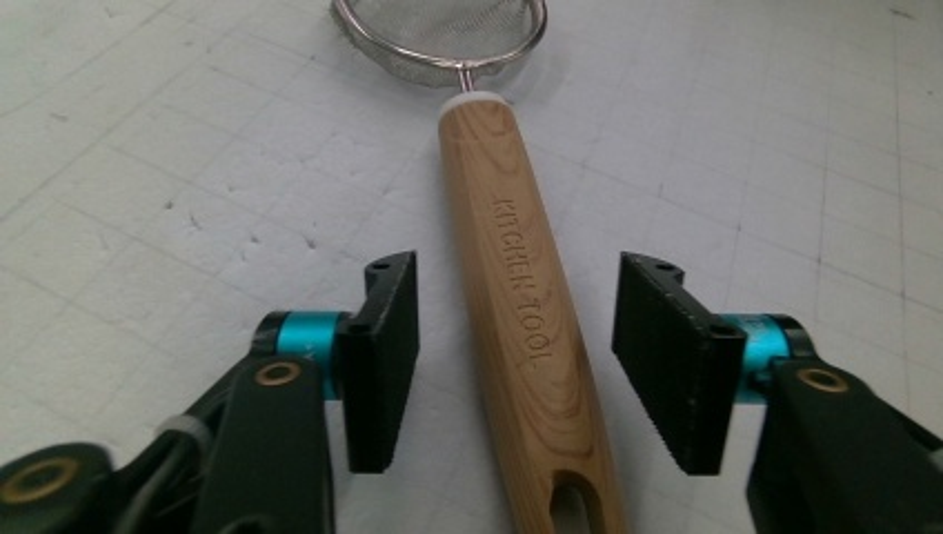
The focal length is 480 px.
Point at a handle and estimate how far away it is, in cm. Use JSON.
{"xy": [546, 417], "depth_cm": 9.1}
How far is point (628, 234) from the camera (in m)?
0.135
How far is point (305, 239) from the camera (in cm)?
12.4
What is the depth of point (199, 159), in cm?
13.4
